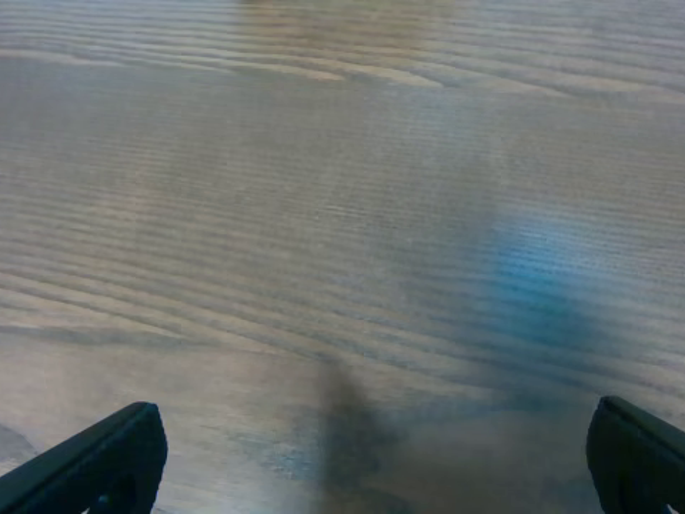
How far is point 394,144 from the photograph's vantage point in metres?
0.257

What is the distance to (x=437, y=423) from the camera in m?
0.178

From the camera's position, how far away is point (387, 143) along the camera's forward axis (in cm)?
25.8

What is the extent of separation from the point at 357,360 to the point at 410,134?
133mm

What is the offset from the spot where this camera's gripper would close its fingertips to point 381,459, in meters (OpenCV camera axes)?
(0.011, 0.042, 0.079)

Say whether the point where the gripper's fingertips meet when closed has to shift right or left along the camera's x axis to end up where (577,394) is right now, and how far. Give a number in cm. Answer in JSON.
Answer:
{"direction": "right", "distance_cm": 8.8}

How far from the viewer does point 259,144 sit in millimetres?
269

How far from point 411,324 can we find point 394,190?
75 millimetres

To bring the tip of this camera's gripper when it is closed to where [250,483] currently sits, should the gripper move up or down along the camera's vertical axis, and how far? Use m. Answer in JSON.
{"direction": "down", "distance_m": 0.051}

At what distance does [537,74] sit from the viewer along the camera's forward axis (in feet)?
0.897

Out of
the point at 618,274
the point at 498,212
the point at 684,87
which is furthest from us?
the point at 684,87

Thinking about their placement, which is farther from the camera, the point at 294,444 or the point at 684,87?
the point at 684,87

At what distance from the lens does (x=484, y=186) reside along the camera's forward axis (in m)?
0.234

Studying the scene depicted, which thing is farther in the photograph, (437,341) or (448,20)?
(448,20)

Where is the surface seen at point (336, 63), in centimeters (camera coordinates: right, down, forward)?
(-0.4, -12.5, 29.9)

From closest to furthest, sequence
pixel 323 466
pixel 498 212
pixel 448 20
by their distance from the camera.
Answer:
pixel 323 466 → pixel 498 212 → pixel 448 20

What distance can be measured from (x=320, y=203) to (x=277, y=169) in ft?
0.117

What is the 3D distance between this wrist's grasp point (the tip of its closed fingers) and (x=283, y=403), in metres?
0.102

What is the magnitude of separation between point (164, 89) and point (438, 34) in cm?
18.3

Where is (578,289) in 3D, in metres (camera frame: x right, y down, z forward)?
(0.105, 0.014, 0.199)

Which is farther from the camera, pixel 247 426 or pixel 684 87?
pixel 684 87

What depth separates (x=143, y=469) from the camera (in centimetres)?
9.2

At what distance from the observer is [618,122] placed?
246 mm

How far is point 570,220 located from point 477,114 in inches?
3.30

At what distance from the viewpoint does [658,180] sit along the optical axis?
22.4cm

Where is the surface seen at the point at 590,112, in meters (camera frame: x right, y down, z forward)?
(0.139, -0.082, 0.253)

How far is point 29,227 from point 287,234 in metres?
0.144
